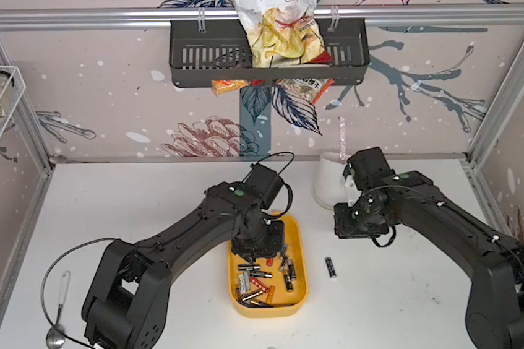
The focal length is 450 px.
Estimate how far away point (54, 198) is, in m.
1.173
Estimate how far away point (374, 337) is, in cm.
91.1
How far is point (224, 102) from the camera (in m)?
1.168
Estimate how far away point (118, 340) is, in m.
0.551
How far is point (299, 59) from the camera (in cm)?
89.8
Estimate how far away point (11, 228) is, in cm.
114.8
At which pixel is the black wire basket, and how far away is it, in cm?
(213, 56), 108.4 cm
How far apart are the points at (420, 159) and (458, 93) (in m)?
0.198
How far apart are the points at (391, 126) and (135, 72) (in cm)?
69.4
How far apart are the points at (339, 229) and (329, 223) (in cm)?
24.0
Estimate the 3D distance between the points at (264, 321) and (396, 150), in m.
0.650
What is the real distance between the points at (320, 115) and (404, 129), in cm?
24.4
